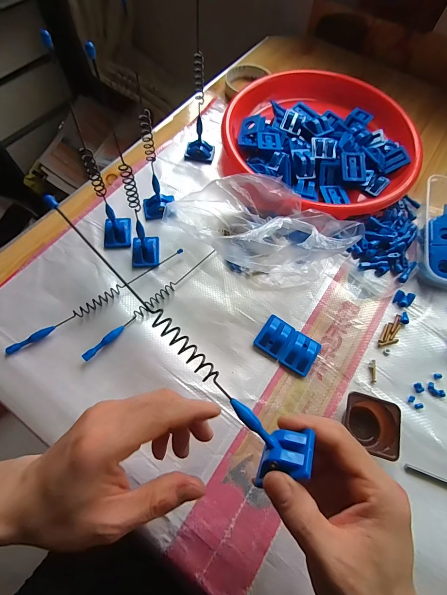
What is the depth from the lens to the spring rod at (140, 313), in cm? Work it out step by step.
Opposite edges: (82, 360), (213, 253)
Actual size across the view ≈ 20.4 cm
Size in the image = √((213 - 82)² + (360 - 253)²) = 169 px
Focal length ≈ 290 px
Distance from the camera = focal length · actual size / size in the image = 290 · 20.4 / 169 = 35.0 cm
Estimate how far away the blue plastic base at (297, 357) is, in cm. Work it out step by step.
Opposite edges: (310, 338), (290, 371)
Actual size across the view ≈ 4.4 cm
Size in the image = √((310 - 290)² + (371 - 338)²) = 39 px
Distance from the camera = focal length · actual size / size in the image = 290 · 4.4 / 39 = 32.7 cm
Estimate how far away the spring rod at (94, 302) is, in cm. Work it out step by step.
Opposite edges: (4, 355), (183, 252)
Actual size across the view ≈ 24.8 cm
Size in the image = √((183 - 4)² + (355 - 252)²) = 207 px
Distance from the camera = focal length · actual size / size in the image = 290 · 24.8 / 207 = 34.7 cm
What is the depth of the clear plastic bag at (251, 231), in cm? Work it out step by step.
Opposite edges: (189, 194), (330, 267)
Actual size across the view ≈ 20.1 cm
Size in the image = √((330 - 189)² + (267 - 194)²) = 159 px
Distance from the camera = focal length · actual size / size in the image = 290 · 20.1 / 159 = 36.7 cm
